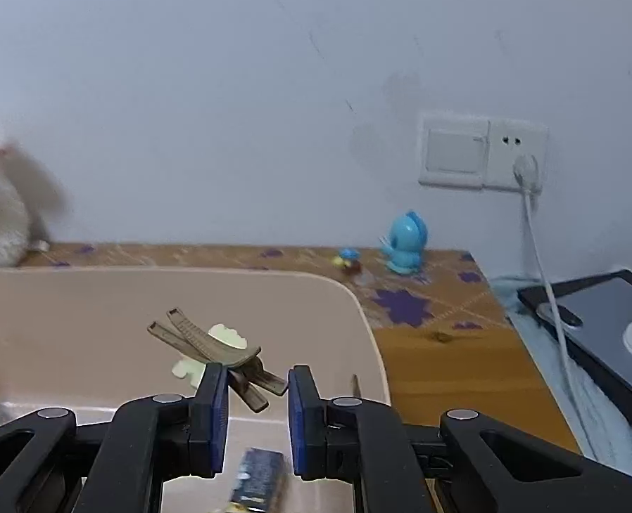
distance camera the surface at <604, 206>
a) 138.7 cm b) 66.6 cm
b)

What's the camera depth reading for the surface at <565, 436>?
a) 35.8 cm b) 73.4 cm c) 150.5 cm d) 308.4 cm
a)

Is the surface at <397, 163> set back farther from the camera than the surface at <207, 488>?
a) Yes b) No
a)

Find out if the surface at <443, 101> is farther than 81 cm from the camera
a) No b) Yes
a)

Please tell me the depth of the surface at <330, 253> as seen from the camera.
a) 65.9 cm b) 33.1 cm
a)

